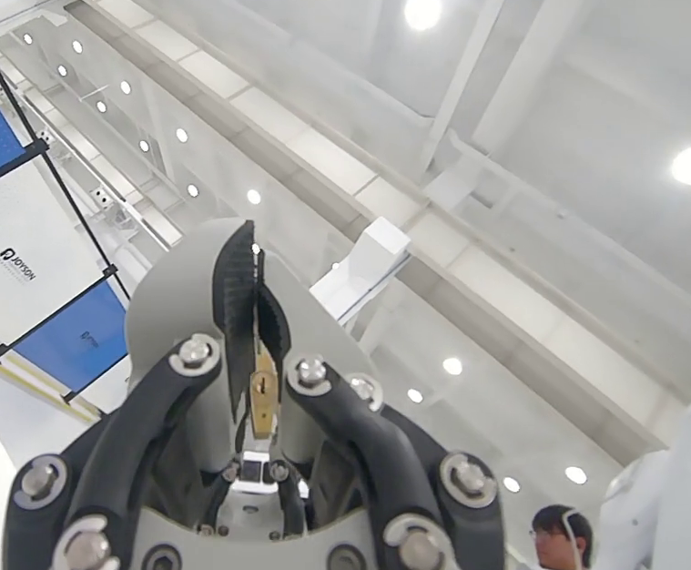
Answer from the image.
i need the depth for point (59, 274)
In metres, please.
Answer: Estimated at 3.016 m.
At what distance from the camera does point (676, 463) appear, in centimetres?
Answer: 32.9 cm.
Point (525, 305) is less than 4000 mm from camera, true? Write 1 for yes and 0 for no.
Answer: 0
